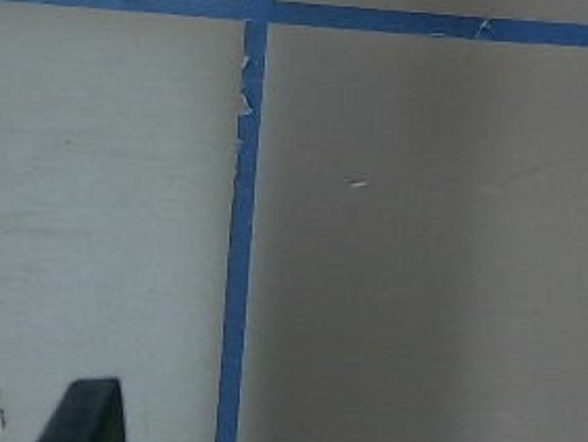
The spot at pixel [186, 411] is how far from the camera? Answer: 18.0 inches
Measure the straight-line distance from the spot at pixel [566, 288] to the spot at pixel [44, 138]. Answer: 9.6 inches
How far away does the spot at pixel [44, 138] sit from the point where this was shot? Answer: 17.0 inches
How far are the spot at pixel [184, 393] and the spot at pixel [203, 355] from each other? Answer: 0.8 inches
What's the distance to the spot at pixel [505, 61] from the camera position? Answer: 16.8 inches
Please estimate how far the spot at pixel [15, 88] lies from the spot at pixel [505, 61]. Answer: 8.5 inches
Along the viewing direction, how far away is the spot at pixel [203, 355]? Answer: 17.8 inches
